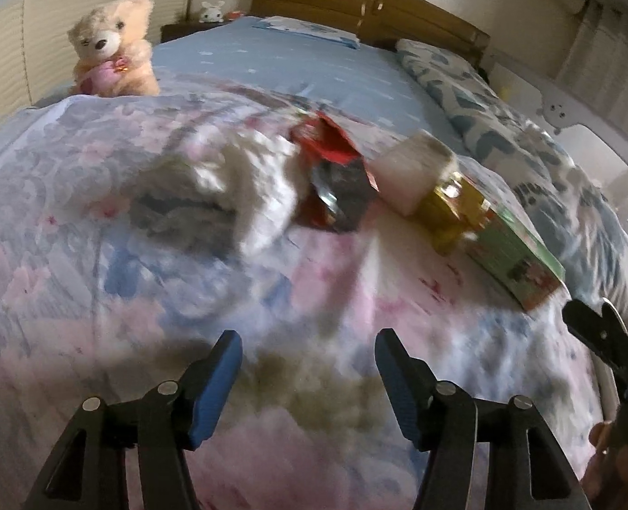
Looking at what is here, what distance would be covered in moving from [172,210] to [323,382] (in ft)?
0.470

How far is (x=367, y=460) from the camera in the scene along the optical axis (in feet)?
0.339

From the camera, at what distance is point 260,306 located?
0.143 m

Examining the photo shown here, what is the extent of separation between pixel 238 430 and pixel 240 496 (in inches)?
1.24

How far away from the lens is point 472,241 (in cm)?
20.8

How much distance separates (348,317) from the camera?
0.496ft

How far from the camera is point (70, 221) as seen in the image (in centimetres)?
14.3

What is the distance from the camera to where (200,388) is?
73mm

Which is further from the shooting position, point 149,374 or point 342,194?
point 342,194

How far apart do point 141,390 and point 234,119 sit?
0.864 ft

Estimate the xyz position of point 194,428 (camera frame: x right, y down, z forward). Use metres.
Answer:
(-0.032, 0.047, 0.060)

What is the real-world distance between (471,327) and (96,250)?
0.252m

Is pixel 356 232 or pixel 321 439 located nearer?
pixel 321 439

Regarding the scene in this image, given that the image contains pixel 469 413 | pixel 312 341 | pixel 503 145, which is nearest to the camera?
pixel 469 413

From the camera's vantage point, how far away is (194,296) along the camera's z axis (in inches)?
5.41

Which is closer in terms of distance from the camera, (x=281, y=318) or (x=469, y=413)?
(x=469, y=413)

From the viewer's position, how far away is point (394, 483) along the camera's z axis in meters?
0.097

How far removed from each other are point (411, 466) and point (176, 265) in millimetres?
166

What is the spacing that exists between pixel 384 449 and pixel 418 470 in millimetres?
24

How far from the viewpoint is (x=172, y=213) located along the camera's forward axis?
0.554 feet

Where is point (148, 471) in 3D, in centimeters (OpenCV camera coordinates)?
(-3.7, 4.8, 4.0)

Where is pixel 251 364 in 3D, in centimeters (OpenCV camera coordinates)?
(-2.9, 5.2, 12.3)

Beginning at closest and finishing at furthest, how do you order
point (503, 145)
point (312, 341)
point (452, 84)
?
point (312, 341), point (503, 145), point (452, 84)
